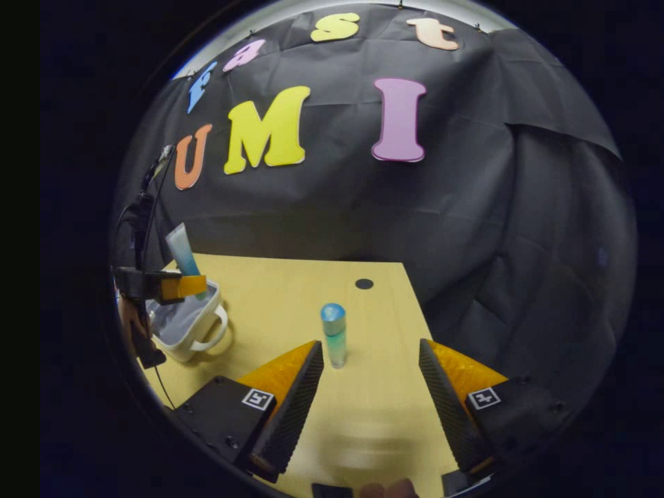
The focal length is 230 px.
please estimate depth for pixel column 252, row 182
Around 69cm.
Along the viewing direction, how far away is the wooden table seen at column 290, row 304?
52cm, roughly.
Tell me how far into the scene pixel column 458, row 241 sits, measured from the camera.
Pixel column 458, row 241 sits about 63cm away.
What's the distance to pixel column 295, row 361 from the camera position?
I'd estimate 12cm.
